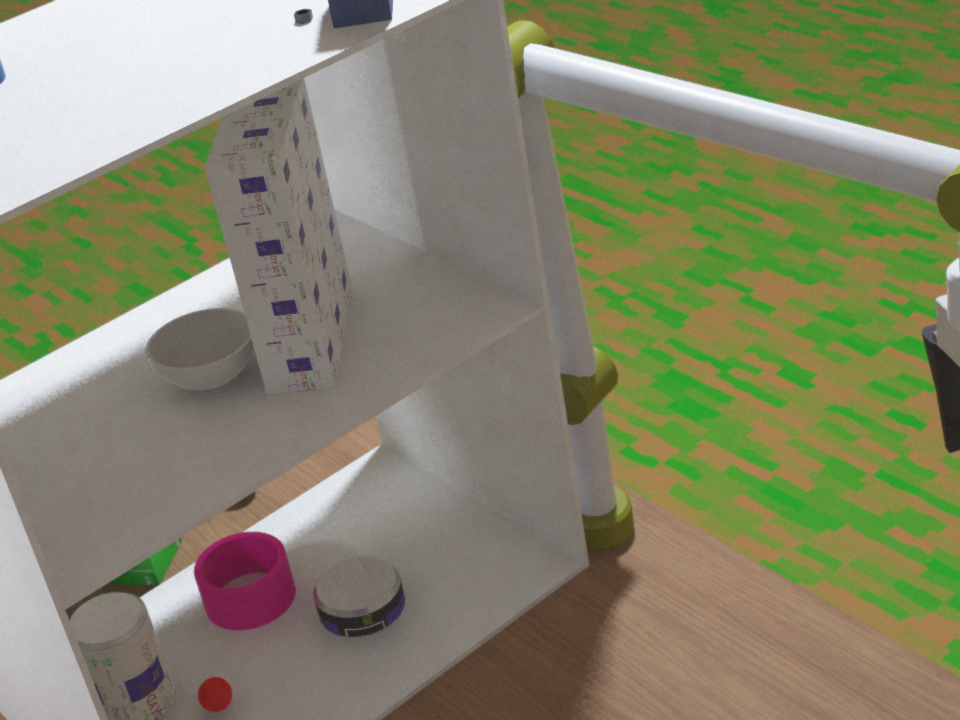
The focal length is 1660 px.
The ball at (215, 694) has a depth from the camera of 5 ft.
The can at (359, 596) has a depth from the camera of 5 ft.
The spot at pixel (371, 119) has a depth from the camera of 5 ft.
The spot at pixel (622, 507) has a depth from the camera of 5 ft.
